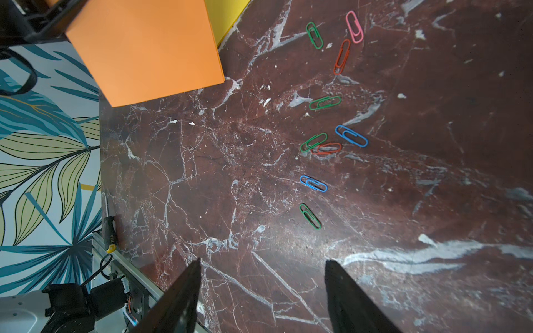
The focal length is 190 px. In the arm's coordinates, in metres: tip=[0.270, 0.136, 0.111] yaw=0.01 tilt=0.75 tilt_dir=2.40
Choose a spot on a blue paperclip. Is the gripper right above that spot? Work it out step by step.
Blue paperclip: pixel (352, 132)
Where the gripper would land: (323, 222)
Gap right in the image ≈ 0.027 m
Gap up in the image ≈ 0.079 m
Image right, in the arm's axes = (cos(yaw), sin(yaw)) = (cos(0.01), sin(0.01)) = (1.000, 0.010)
Image up, in the arm's axes = (-sin(yaw), cos(yaw)) = (-0.010, 1.000)
Move = gap right × image right + gap up × image up = 0.027 × (1.000, 0.010) + 0.079 × (-0.010, 1.000) = (0.026, 0.079) m
Target = tip + move = (0.270, 0.136) + (0.026, 0.079) = (0.296, 0.215) m
Length of the move = √(0.026² + 0.079²) = 0.083 m
Lined up (within 0.02 m)? 0.083 ≥ 0.02, so no
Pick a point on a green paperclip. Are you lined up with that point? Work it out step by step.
Green paperclip: pixel (313, 27)
Where the gripper would land: (323, 222)
Gap right in the image ≈ -0.007 m
Gap up in the image ≈ 0.176 m
Image right, in the arm's axes = (cos(yaw), sin(yaw)) = (cos(0.01), sin(0.01)) = (1.000, 0.010)
Image up, in the arm's axes = (-sin(yaw), cos(yaw)) = (-0.010, 1.000)
Move = gap right × image right + gap up × image up = -0.007 × (1.000, 0.010) + 0.176 × (-0.010, 1.000) = (-0.009, 0.176) m
Target = tip + move = (0.270, 0.136) + (-0.009, 0.176) = (0.261, 0.312) m
Length of the move = √((-0.009)² + 0.176²) = 0.176 m
Lined up (within 0.02 m)? 0.176 ≥ 0.02, so no
